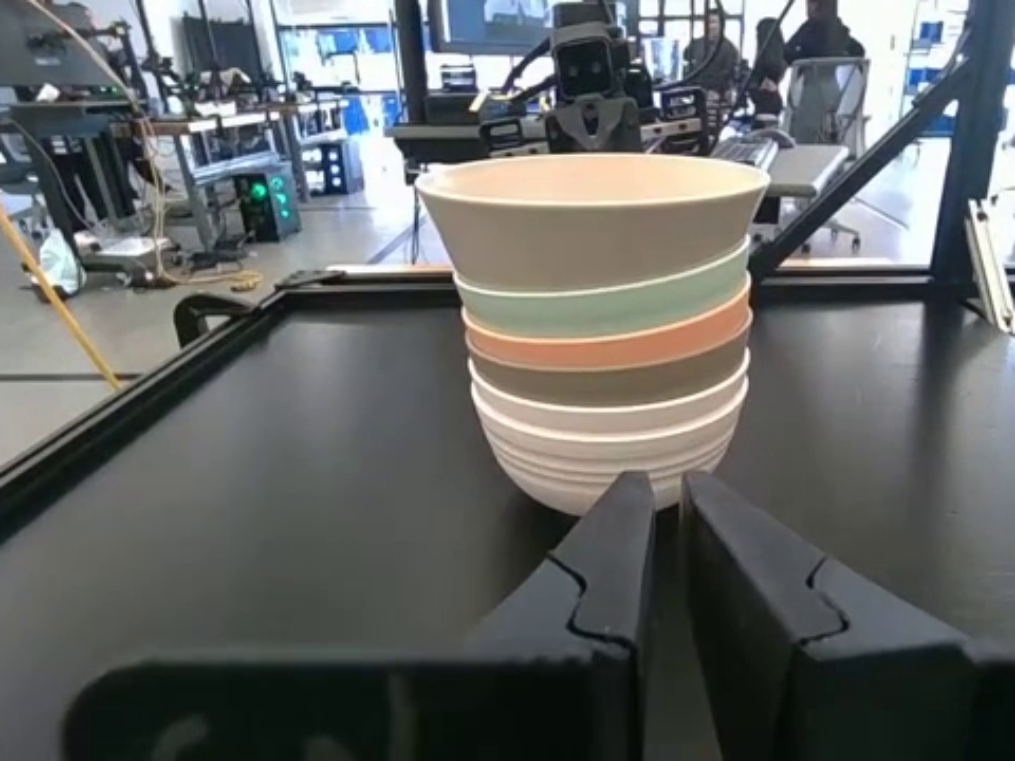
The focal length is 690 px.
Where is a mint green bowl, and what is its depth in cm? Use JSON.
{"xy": [633, 307], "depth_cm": 29.9}
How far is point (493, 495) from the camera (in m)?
0.42
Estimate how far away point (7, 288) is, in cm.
395.1
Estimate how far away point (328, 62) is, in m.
5.14
